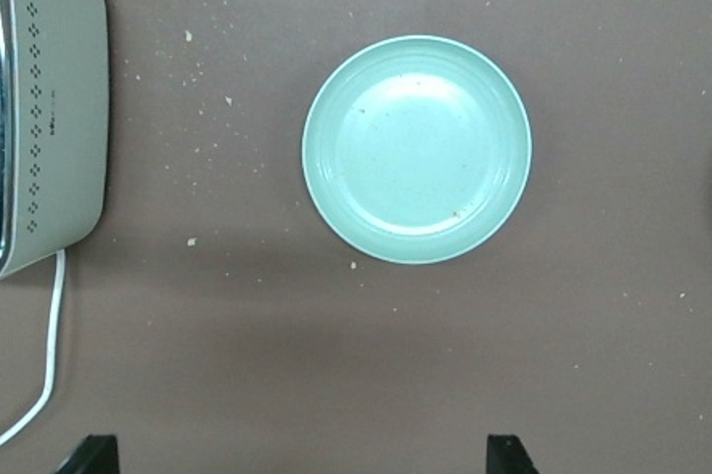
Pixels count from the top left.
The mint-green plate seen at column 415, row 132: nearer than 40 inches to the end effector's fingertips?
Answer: yep
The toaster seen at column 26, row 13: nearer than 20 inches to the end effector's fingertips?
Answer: yep
